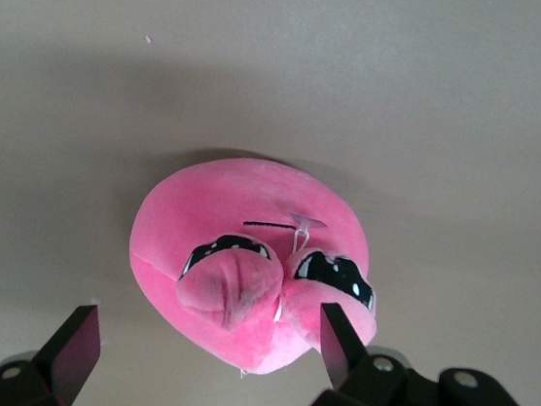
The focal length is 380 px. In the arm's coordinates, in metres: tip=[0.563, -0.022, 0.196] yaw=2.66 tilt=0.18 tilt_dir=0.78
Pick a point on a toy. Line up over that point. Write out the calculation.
Toy: pixel (247, 241)
Going straight down, the gripper lands at: (214, 282)
Offset right in the image ≈ 0.016 m
Offset up in the image ≈ 0.011 m
Image right, in the arm's axes = (cos(yaw), sin(yaw)) = (cos(2.66), sin(2.66)) = (-0.886, 0.463)
Image up, in the arm's axes = (-sin(yaw), cos(yaw)) = (-0.463, -0.886)
Move = offset right × image right + offset up × image up = 0.016 × (-0.886, 0.463) + 0.011 × (-0.463, -0.886) = (-0.019, -0.002) m
Target = tip + move = (0.563, -0.022) + (-0.019, -0.002) = (0.544, -0.024) m
Length of the move = √((-0.019)² + (-0.002)²) = 0.019 m
Lined up already (within 0.02 m)? 0.019 < 0.02, so yes
